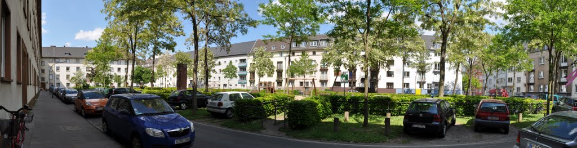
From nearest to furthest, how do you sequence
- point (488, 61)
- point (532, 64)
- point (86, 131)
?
point (86, 131), point (488, 61), point (532, 64)

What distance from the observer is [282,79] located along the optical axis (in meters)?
73.2

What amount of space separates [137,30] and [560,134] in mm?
28371

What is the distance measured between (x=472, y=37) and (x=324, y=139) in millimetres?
14286

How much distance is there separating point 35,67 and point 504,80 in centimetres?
9115

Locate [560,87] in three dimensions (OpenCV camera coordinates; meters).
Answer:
(45.28, 2.25, 48.81)

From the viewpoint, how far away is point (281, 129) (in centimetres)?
1219

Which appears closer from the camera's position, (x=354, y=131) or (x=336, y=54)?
(x=354, y=131)

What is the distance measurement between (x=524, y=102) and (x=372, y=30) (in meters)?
10.7

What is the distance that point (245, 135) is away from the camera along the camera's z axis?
35.8 feet

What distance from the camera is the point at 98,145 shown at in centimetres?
805

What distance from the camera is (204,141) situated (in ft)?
31.0

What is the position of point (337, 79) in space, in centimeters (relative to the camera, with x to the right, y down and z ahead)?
(1071, 124, 6450)

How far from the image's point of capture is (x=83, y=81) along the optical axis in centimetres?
6725

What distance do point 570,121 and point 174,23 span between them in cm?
2473

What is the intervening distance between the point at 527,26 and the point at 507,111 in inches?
254

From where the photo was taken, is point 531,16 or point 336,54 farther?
point 336,54

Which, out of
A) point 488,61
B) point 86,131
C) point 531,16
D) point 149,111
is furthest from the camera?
point 488,61

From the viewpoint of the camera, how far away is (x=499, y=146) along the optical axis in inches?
378

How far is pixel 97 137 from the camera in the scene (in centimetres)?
917

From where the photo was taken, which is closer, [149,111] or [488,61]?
[149,111]

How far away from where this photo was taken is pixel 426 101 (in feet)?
36.6

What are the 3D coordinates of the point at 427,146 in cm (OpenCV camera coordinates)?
(465, 240, 979)
